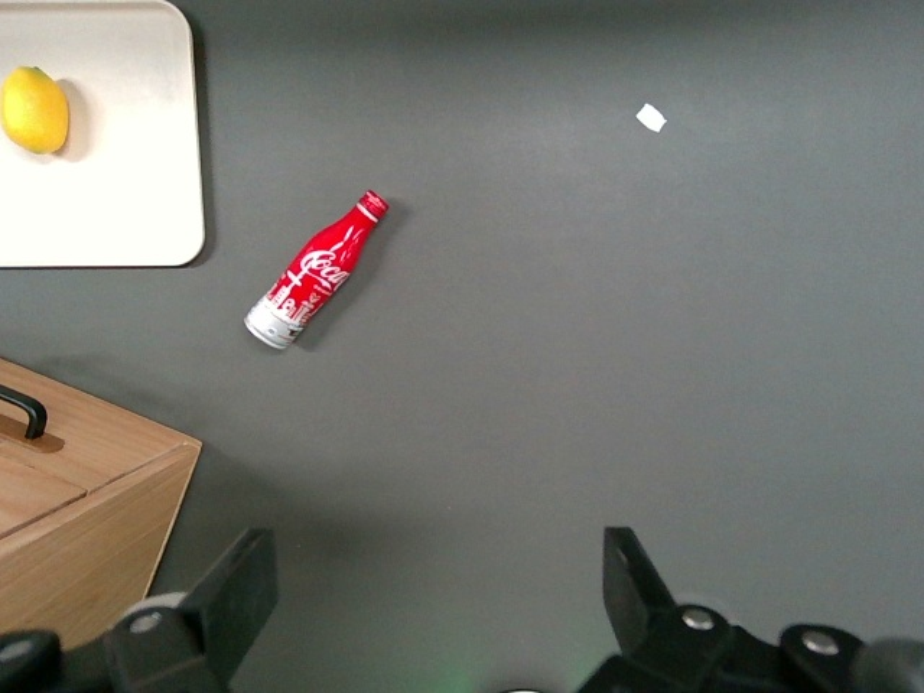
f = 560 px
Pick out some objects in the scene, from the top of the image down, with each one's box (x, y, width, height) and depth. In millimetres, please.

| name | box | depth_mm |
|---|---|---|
| white tray | [0, 0, 205, 267] | 585 |
| yellow lemon | [0, 66, 69, 87] | 536 |
| small white paper piece | [637, 104, 30, 29] | 575 |
| red coca-cola bottle | [244, 191, 144, 158] | 545 |
| wooden box | [0, 359, 201, 289] | 442 |

